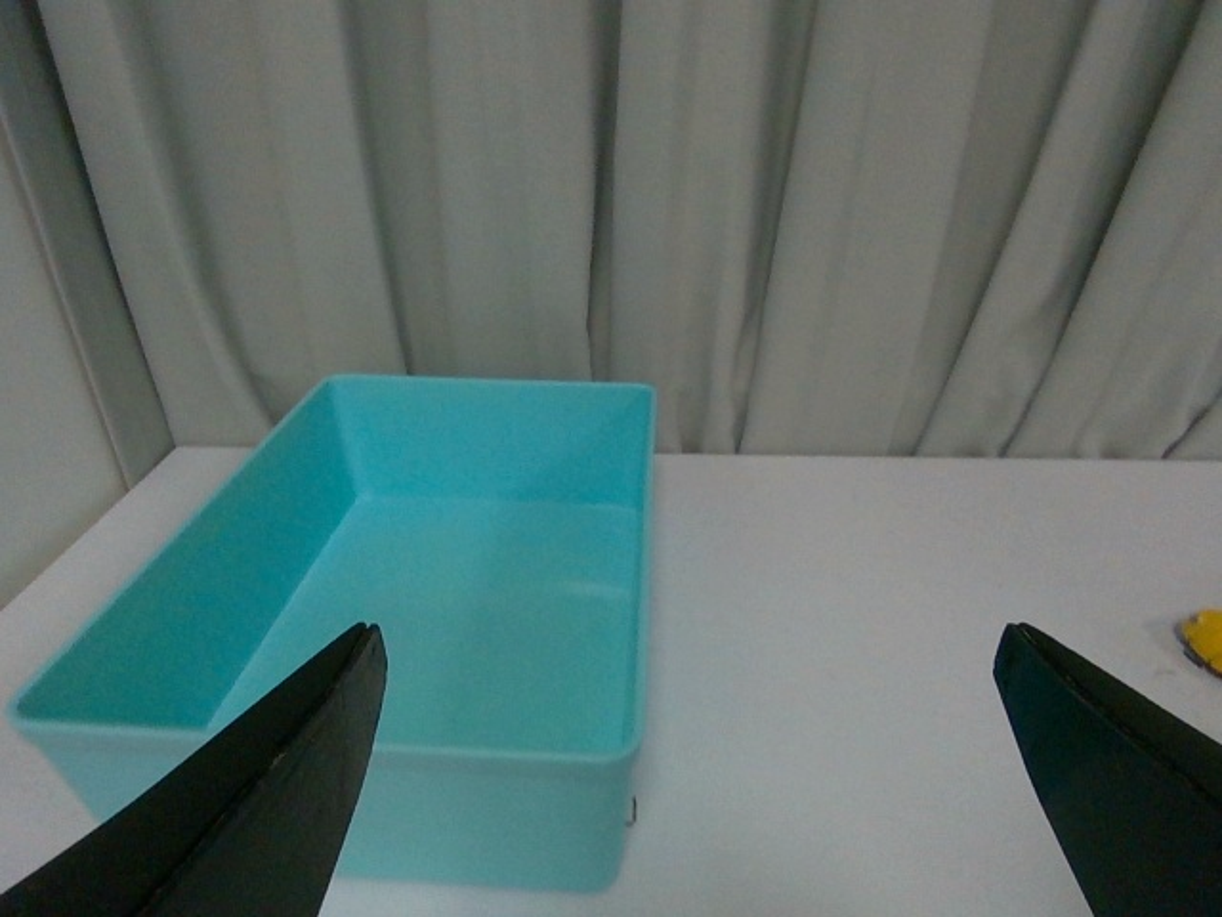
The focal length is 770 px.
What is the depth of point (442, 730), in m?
0.40
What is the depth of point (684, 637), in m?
0.47
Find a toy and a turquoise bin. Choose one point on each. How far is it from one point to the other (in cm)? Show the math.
Toy: at (1201, 639), depth ≈ 45.0 cm
Turquoise bin: at (501, 631), depth ≈ 46.5 cm
Offset in the image plane ≈ 41.9 cm
Depth offset = 46.5 − 45.0 = 1.5 cm
Distance = √(offset in the image plane² + depth offset²) = √(41.9² + 1.5²) = 41.9 cm
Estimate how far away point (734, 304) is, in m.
0.59
